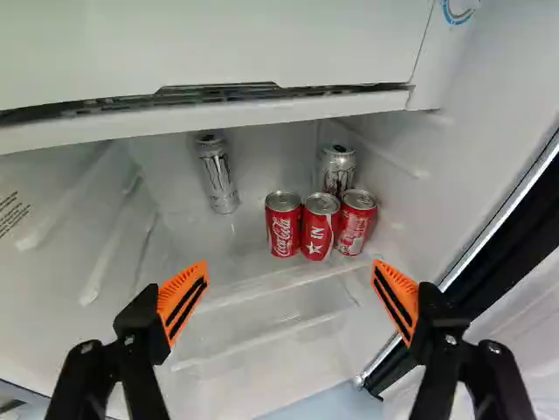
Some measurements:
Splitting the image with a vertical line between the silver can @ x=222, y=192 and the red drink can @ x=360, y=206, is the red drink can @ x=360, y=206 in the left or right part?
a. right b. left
a
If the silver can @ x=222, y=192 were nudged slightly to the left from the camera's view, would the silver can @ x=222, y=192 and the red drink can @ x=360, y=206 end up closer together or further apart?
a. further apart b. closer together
a
